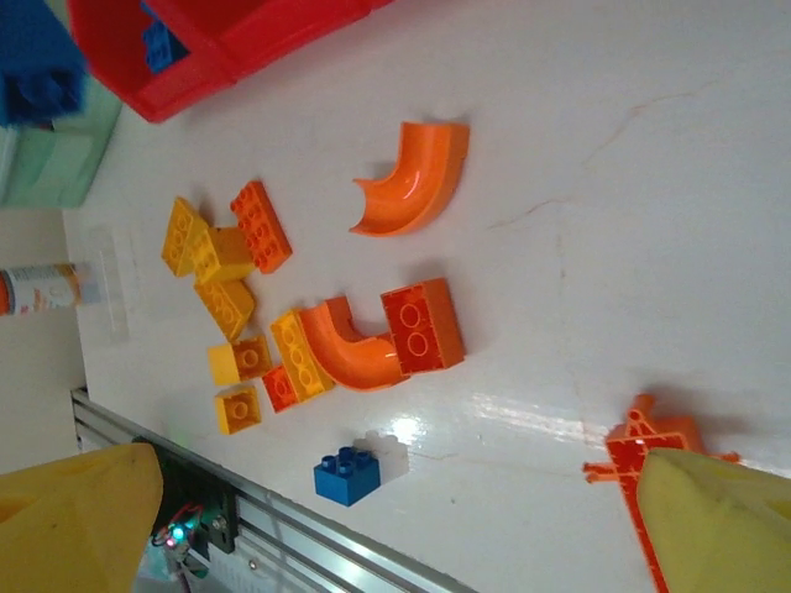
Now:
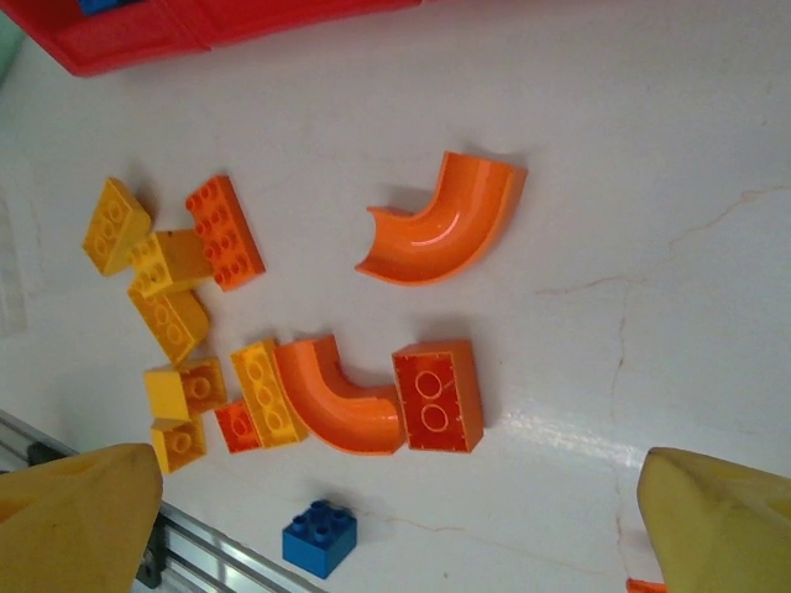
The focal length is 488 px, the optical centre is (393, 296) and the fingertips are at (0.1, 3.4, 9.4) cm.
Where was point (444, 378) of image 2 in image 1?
[420, 308]
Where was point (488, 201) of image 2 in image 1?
[438, 157]
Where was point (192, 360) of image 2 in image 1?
[243, 337]
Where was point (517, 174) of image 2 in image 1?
[457, 132]
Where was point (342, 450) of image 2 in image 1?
[356, 390]
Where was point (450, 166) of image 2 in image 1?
[406, 133]
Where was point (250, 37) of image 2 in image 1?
[260, 66]
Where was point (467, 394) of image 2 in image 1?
[444, 322]
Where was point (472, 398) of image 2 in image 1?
[451, 327]
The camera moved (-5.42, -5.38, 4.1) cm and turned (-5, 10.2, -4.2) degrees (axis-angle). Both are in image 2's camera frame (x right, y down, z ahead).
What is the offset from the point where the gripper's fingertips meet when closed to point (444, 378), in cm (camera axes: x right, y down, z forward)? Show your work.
Match in image 1: (420, 308)
Lens distortion: small
With the camera's turn undone = (420, 308) rotated by (5, -10.2, 4.2) degrees = (333, 264)
Parallax in y = 264 - 378 = -114 px
Pixels from centre = 264 - 296 = -32 px
Depth = (focal length * move down - pixels from centre * move ahead) / parallax = (488 * (-5.38) - (-32) * 4.1) / (-114) = (-2625.44 - (-131.2)) / (-114) = -2494.24 / (-114) = 21.9 cm
Right of the camera = (x - centre x) * depth / focal length = (444 - 393) * 21.9 / 488 = 2.3 cm
Down from the camera = (y - centre y) * depth / focal length = (378 - 296) * 21.9 / 488 = 3.7 cm
Offset = (right, down, depth) - fingertips = (2.3, 3.7, 21.9) - (0.1, 3.4, 9.4) = (2.2, 0.3, 12.5) cm
Would the fingertips close on that exact spot? no
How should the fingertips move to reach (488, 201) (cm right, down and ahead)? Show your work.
Match in image 1: (438, 157)
Lens distortion: small
With the camera's turn undone = (438, 157) rotated by (5, -10.2, 4.2) degrees = (363, 111)
Parallax in x = 363 - 488 = -125 px
Pixels from centre = 363 - 393 = -30 px
Depth = (focal length * move right - pixels from centre * move ahead) / parallax = (488 * (-5.42) - (-30) * 4.1) / (-125) = (-2644.96 - (-123)) / (-125) = -2521.96 / (-125) = 20.2 cm
Right of the camera = (x - centre x) * depth / focal length = (488 - 393) * 20.2 / 488 = 3.9 cm
Down from the camera = (y - centre y) * depth / focal length = (201 - 296) * 20.2 / 488 = -3.9 cm
Offset = (right, down, depth) - fingertips = (3.9, -3.9, 20.2) - (0.1, 3.4, 9.4) = (3.8, -7.3, 10.8) cm
Would the fingertips close on that exact spot? no
